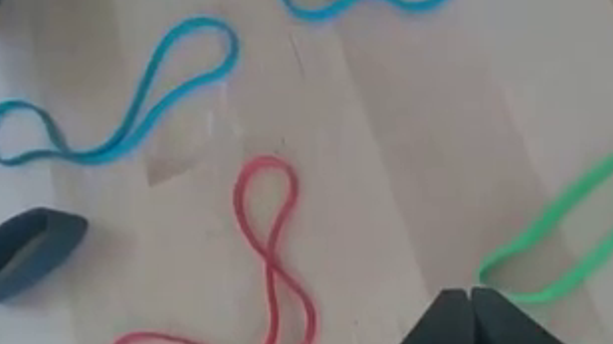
In this image, the depth of the spot at pixel 255,148 is roughly 26 cm.
The estimated depth of the spot at pixel 299,259 from the camera is 23 cm.
Along the camera's viewing axis, the spot at pixel 307,92 is 25 cm out.
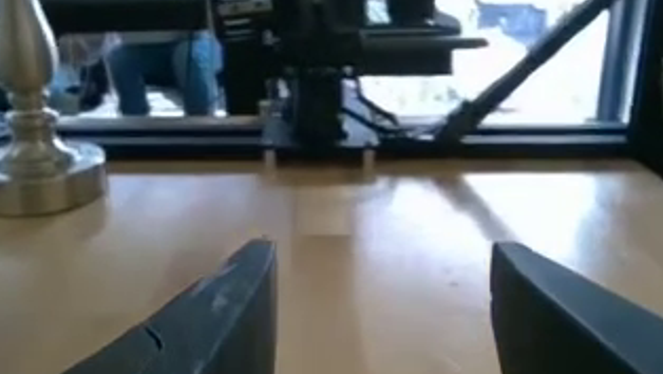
In this image, the depth of the spot at pixel 423,364 is roughly 42 cm.
The estimated depth of the spot at pixel 125,9 from the camera is 105 cm.
Along the camera's viewing axis, the spot at pixel 28,127 is 62 cm out.
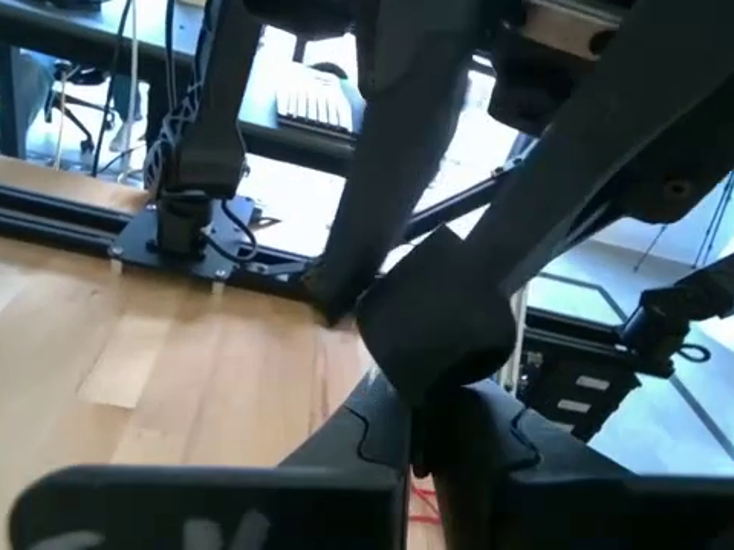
In this image, the depth of the spot at pixel 597,396 is roughly 65 cm.
The estimated depth of the spot at pixel 210,402 from the camera is 41 cm.
Along the camera's viewing axis, the spot at pixel 719,61 is 7 cm out.
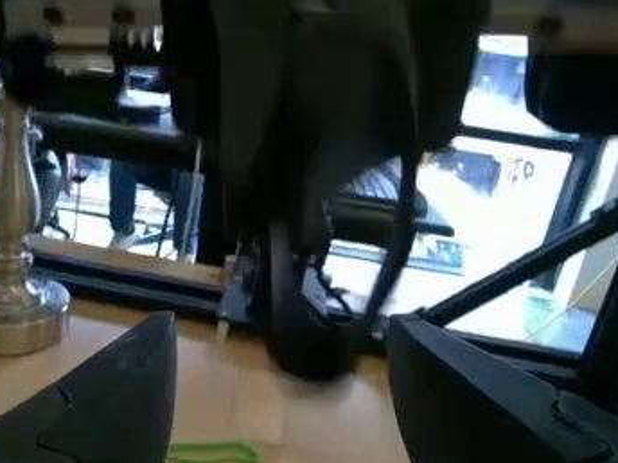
In this image, the depth of the spot at pixel 238,103 is roughly 11 cm.
The estimated depth of the spot at pixel 324,94 from the camera is 11 cm.
Along the camera's viewing axis, the spot at pixel 83,108 is 17 cm out.
